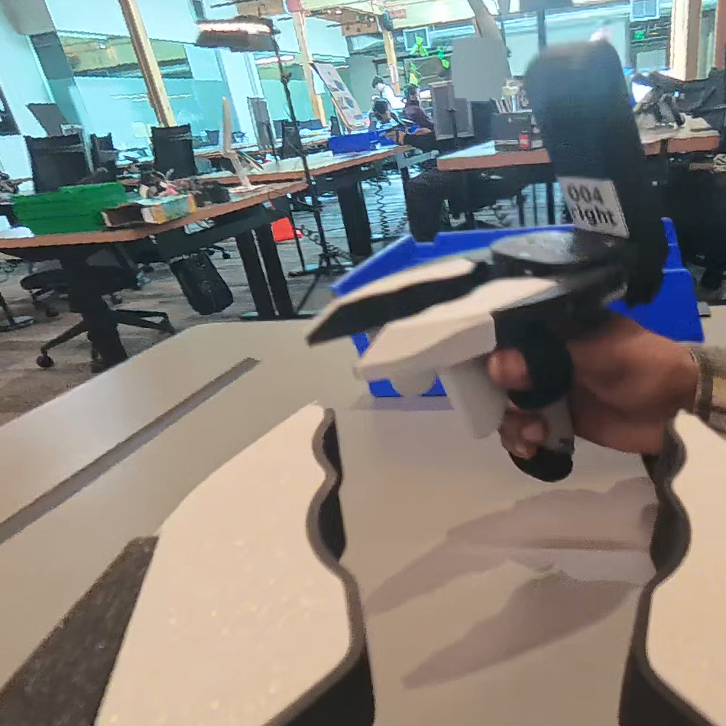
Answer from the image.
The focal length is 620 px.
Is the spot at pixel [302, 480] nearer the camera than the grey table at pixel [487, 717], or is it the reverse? the spot at pixel [302, 480]
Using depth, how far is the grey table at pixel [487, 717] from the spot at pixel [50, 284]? 137.8 inches
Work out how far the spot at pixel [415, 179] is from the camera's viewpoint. 156.0 inches
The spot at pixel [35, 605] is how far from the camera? 14.8 inches
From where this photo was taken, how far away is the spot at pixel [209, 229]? 108.3 inches
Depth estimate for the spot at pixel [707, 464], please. 3.7 inches
